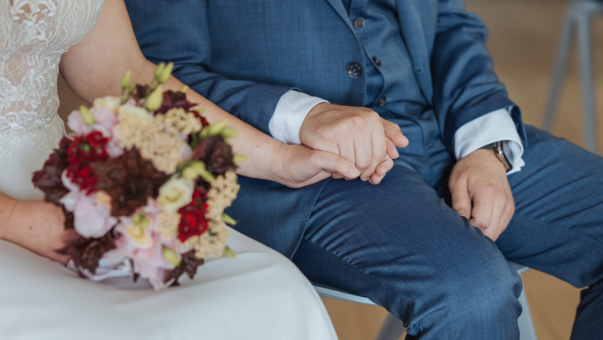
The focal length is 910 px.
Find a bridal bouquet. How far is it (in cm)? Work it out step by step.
Pixel: (144, 185)
Endpoints: (130, 73), (154, 286)
Span in the image = sqrt((154 - 130)^2 + (286 - 73)^2) = 214 px
True span: about 22.6 cm
Depth = focal length * true span / span in the image = 910 * 22.6 / 214 = 96.1 cm
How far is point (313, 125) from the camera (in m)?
1.25
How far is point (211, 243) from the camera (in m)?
0.98
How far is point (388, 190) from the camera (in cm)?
128.8
